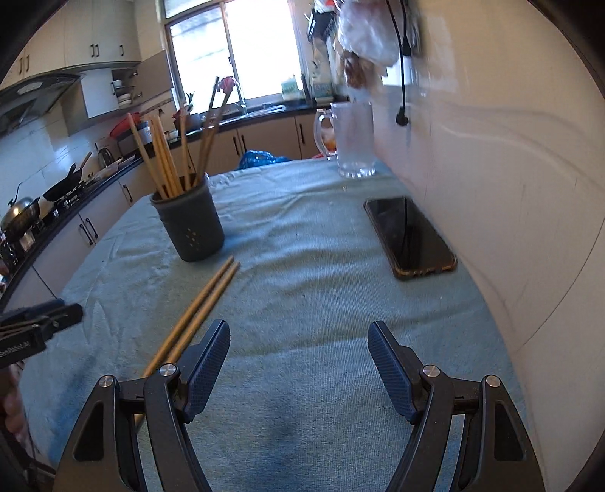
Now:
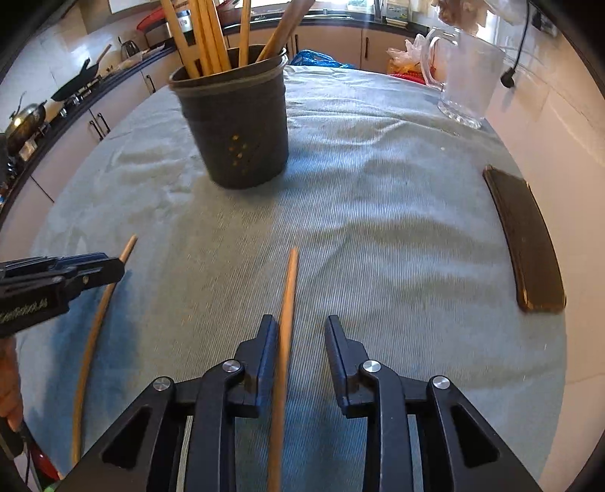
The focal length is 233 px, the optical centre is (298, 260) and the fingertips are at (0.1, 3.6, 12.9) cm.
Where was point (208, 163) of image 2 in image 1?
[177, 248]
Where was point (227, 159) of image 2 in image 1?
[186, 243]
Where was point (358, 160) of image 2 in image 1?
[266, 230]
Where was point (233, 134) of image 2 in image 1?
[187, 228]
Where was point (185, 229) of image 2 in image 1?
[168, 288]
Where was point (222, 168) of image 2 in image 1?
[184, 248]
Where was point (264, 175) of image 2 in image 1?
[210, 251]
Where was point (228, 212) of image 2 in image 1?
[191, 273]
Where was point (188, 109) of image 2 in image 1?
[163, 216]
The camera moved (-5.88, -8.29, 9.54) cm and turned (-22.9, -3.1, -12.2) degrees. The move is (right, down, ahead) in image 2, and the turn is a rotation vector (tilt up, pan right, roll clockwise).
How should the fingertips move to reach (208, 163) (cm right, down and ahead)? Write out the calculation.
Match in image 1: (177, 248)
Lens distortion: too large to triangulate
Depth ≈ 16.4 cm
Right of the camera ≈ -7.1 cm
Down from the camera ≈ -7.7 cm
From the fingertips = (right, down, depth) - fingertips = (-7.1, -7.7, 16.4) - (0.1, 3.6, 12.9) = (-7.2, -11.3, 3.5) cm
If I closed now, would that point be between the fingertips? no
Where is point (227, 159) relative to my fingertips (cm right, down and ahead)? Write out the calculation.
Match in image 1: (186, 243)
Lens distortion: too large to triangulate
Depth ≈ 15.2 cm
Right of the camera ≈ -5.1 cm
Down from the camera ≈ -7.3 cm
From the fingertips = (right, down, depth) - fingertips = (-5.1, -7.3, 15.2) - (0.1, 3.6, 12.9) = (-5.2, -10.9, 2.3) cm
If I closed now, would that point be between the fingertips? no
